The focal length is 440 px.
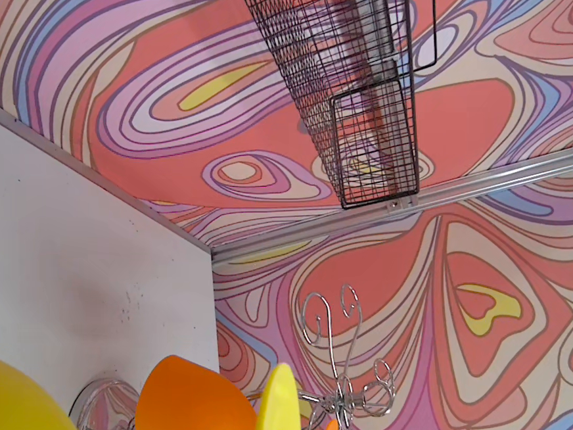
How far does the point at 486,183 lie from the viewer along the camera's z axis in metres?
0.915

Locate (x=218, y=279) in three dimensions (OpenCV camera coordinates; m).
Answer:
(-0.170, 0.149, 1.059)

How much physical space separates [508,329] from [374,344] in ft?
0.770

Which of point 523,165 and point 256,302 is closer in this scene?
point 523,165

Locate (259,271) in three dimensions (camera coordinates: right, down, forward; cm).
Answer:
(-6.6, 12.6, 102.7)

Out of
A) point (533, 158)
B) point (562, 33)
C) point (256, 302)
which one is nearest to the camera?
point (562, 33)

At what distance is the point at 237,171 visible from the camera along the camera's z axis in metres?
0.795

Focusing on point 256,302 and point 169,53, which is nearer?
point 169,53

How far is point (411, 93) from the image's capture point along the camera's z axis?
0.545 meters

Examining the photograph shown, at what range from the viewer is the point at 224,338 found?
998 mm

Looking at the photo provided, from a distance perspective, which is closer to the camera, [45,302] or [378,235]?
[45,302]

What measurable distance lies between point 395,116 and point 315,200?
0.307 meters

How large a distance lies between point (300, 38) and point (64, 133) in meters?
0.353

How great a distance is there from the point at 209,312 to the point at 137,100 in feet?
1.565

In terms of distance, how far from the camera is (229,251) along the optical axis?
1.060m

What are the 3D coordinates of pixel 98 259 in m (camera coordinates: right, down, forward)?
(-0.282, 0.063, 0.630)

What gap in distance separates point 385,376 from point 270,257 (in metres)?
0.349

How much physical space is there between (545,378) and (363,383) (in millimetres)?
301

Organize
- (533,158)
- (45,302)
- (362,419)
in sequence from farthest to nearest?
(533,158) > (362,419) > (45,302)

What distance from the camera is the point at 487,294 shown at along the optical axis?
85.2cm

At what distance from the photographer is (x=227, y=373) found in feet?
3.170

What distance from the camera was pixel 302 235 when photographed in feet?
3.316

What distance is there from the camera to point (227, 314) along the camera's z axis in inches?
40.04
